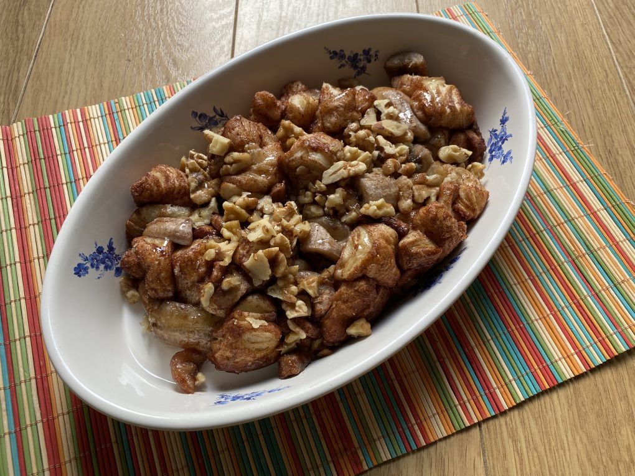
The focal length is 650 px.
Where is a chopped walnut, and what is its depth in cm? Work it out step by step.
Location: (343, 171)
Endpoints: (322, 178), (365, 164)
Size in the image = √((365 - 322)² + (178 - 164)²) = 45 px
True size ≈ 2.3 cm
Depth = focal length × true size / size in the image = 650 × 2.3 / 45 = 33.2 cm
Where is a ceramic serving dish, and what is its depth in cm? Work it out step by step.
Location: (175, 128)
Endpoints: (56, 368), (506, 56)
Size in the image = √((506 - 56)² + (368 - 56)²) = 548 px
True size ≈ 28.5 cm
Depth = focal length × true size / size in the image = 650 × 28.5 / 548 = 33.8 cm
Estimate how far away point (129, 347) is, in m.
0.344
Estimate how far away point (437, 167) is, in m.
0.350
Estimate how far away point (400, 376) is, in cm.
35.0
